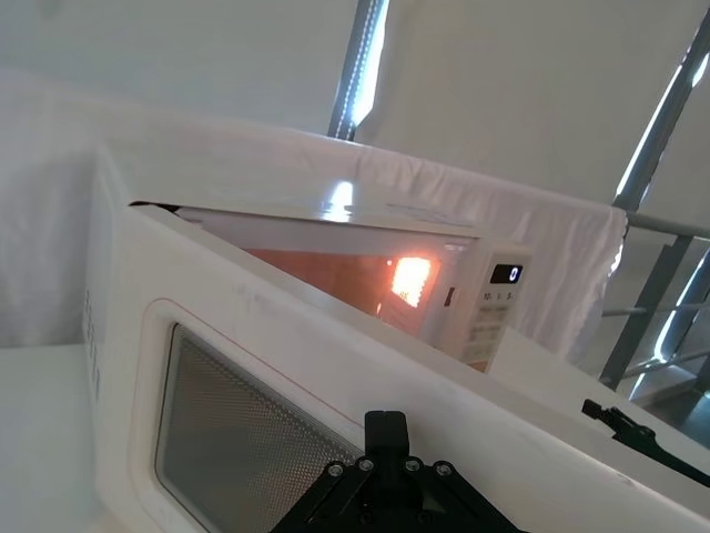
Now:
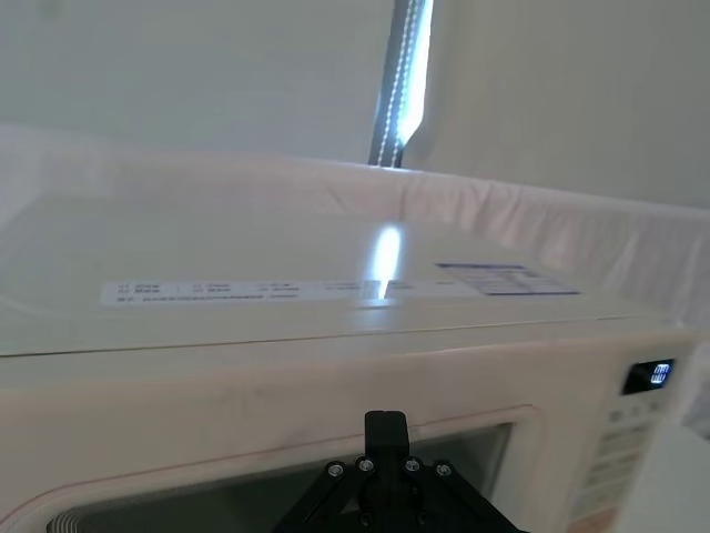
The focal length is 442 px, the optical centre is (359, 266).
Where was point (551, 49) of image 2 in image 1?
[477, 59]
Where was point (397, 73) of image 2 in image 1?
[355, 67]
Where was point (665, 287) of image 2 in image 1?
[549, 255]
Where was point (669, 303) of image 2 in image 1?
[552, 269]
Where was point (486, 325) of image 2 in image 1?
[415, 229]
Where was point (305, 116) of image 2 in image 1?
[278, 94]
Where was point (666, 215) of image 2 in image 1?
[552, 199]
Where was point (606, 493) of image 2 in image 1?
[481, 349]
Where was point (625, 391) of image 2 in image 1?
[492, 280]
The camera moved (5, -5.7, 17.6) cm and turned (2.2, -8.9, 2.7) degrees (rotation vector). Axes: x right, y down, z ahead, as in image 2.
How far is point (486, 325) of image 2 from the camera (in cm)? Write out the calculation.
Same point in image 1: (415, 229)
Lens distortion: small
Without the rotation = (415, 229) rotated by (-2.2, 8.9, -2.7) degrees = (485, 241)
Parallax in y = 241 - 325 = -84 px
Pixels from centre = 241 - 266 = -25 px
Depth = (focal length · move down - pixels from centre · move ahead) / parallax = (442 · (-5.7) - (-25) · 17.6) / (-84) = (-2519.4 - (-440)) / (-84) = -2079.4 / (-84) = 24.8 cm
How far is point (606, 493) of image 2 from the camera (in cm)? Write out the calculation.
Same point in image 1: (481, 349)
Lens distortion: small
Without the rotation = (481, 349) rotated by (-2.2, 8.9, -2.7) degrees = (565, 364)
Parallax in y = 364 - 493 = -129 px
Pixels from centre = 364 - 266 = 98 px
Depth = (focal length · move down - pixels from centre · move ahead) / parallax = (442 · (-5.7) - 98 · 17.6) / (-129) = (-2519.4 - 1724.8) / (-129) = -4244.2 / (-129) = 32.9 cm
